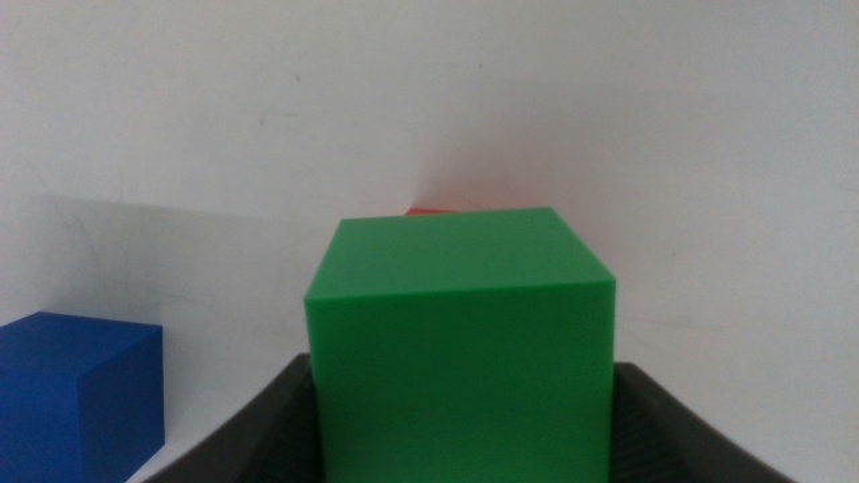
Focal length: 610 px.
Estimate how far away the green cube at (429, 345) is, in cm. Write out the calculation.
Physical size: about 5.1 cm
Edge pixels: (310, 345), (612, 345)
Apparent size = 612 - 310 = 302 px
Depth = focal length * physical size / apparent size = 610 * 5.1 / 302 = 10.3 cm
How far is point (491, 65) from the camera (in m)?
0.202
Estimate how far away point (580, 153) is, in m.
0.206
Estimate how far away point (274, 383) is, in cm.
10.5
